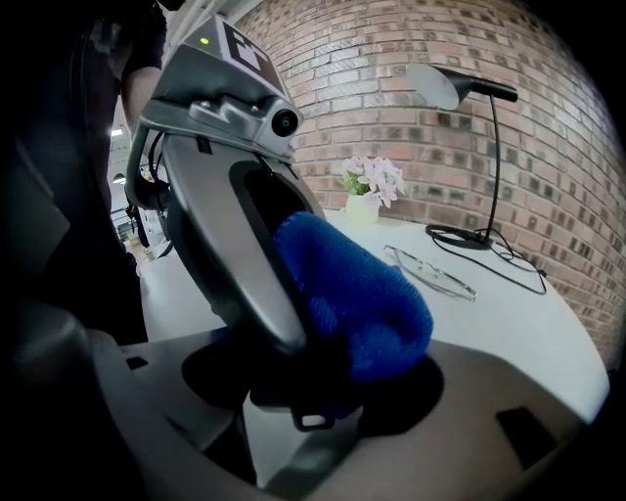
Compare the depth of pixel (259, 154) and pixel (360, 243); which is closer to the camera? pixel (259, 154)
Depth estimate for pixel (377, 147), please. 0.414 meters
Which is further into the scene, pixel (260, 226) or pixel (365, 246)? pixel (365, 246)
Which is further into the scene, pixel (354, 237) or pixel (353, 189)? pixel (353, 189)
